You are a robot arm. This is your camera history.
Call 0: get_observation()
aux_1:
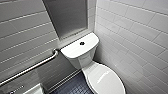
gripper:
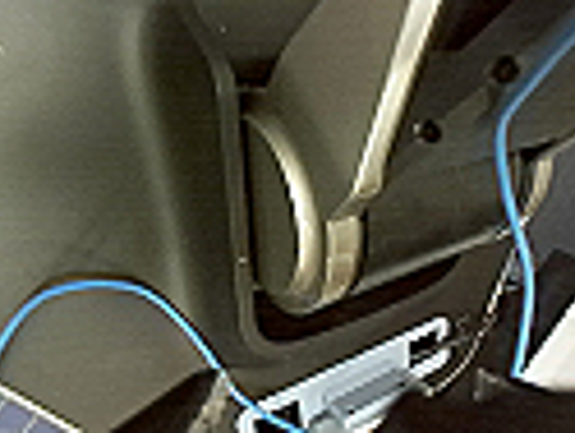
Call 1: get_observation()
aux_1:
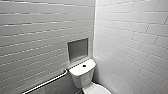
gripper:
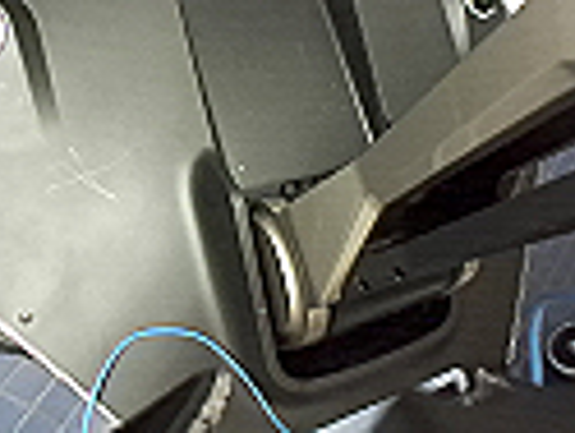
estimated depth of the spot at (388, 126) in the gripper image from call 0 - 16.2 cm
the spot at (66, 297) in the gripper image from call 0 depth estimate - 21.6 cm
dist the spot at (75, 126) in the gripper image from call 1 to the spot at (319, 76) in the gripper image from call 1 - 25.9 cm
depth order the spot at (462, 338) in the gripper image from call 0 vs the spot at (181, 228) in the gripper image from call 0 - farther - The spot at (462, 338) in the gripper image from call 0
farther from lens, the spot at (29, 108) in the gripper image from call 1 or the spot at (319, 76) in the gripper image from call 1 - The spot at (319, 76) in the gripper image from call 1
